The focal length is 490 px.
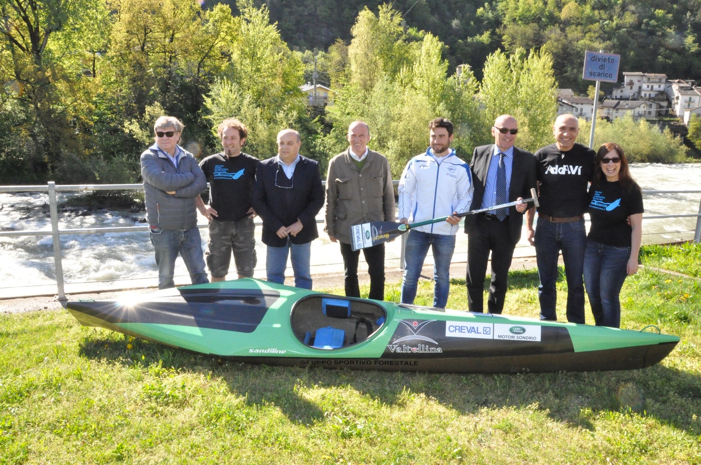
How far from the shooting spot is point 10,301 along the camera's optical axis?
4586mm

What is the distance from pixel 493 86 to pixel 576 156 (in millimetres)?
28858

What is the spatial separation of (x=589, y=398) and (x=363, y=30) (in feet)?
118

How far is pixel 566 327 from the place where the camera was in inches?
130

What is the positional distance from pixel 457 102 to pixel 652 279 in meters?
24.9

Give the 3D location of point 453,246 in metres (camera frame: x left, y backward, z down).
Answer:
(-0.83, -3.95, 0.12)

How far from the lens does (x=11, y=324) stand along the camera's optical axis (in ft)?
13.0

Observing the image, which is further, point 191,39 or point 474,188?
point 191,39

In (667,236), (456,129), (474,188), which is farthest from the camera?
(456,129)

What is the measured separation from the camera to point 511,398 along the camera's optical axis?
3076 mm

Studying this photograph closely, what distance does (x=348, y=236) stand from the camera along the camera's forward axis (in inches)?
158

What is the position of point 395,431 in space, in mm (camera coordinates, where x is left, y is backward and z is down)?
(-246, -2701, 1100)

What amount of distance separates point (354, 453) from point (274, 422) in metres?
0.51

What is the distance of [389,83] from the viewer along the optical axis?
29953mm

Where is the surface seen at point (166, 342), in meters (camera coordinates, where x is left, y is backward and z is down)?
(1.29, -3.44, 0.77)

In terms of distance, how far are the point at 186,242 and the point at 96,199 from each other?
17585mm

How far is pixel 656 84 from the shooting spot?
7644 centimetres

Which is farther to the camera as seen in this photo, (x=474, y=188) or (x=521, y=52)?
(x=521, y=52)

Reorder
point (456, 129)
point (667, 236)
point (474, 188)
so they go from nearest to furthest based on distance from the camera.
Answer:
point (474, 188) → point (667, 236) → point (456, 129)

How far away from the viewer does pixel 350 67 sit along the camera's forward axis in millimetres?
35906

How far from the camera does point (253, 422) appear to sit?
275 cm

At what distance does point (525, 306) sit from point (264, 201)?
2.70 m

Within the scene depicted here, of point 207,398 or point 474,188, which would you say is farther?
point 474,188
